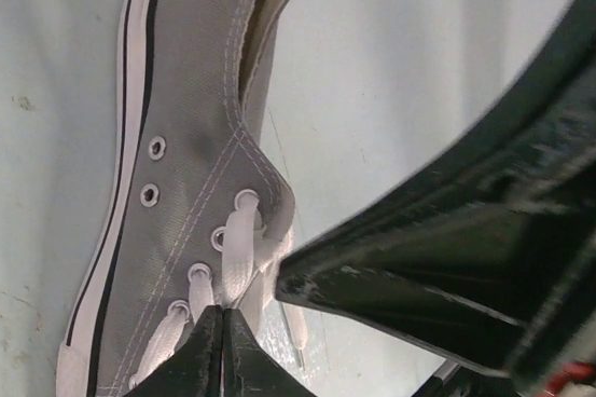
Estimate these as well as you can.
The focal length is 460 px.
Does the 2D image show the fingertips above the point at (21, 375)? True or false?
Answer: True
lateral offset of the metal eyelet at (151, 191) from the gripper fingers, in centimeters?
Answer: Left: 2.6 centimeters
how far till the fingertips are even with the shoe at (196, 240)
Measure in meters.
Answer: Approx. 0.031 meters
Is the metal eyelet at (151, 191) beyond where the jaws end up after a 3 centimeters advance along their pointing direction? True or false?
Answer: True
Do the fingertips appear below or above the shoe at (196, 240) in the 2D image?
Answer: Below
